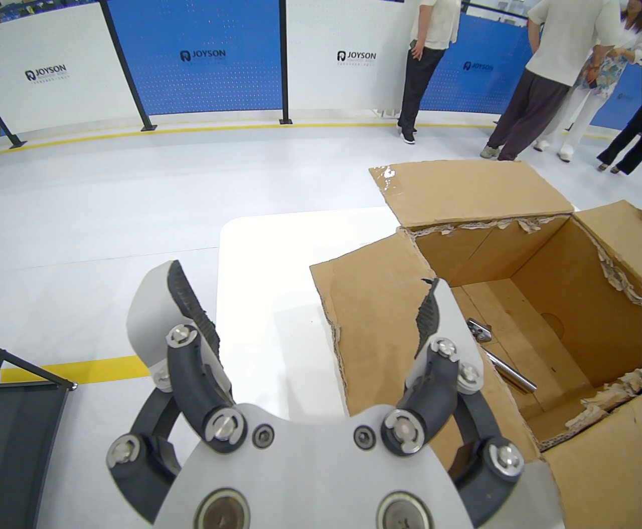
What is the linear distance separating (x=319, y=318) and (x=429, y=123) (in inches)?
136.64

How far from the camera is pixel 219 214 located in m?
1.61

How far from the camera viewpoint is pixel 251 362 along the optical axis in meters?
0.33

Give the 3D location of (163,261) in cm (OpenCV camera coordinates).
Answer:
(-83.2, -3.6, 132.8)

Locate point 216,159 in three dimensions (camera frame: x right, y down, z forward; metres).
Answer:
(-0.837, -0.960, 2.086)

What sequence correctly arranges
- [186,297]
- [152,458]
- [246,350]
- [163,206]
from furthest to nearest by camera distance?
[163,206]
[246,350]
[186,297]
[152,458]

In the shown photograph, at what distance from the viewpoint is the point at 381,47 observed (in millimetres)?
2315

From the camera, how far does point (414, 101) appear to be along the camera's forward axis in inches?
85.31

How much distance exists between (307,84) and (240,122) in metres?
0.84

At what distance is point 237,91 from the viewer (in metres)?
2.44

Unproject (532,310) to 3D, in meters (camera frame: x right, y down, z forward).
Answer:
(0.397, 0.076, 0.409)

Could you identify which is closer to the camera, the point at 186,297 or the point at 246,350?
the point at 186,297

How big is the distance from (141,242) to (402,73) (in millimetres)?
3054

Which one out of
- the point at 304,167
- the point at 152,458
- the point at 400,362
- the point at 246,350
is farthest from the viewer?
the point at 304,167

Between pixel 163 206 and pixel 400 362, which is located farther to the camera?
pixel 163 206

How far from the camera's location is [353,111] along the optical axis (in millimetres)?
2831

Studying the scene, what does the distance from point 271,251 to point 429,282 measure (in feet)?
1.00

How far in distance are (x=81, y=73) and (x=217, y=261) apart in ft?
8.23

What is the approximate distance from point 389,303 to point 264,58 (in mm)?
2985

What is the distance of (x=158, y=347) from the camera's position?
8.2 centimetres

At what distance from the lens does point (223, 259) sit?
0.45 m

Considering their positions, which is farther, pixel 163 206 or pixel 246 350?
pixel 163 206

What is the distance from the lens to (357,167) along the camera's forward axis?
211.6 centimetres
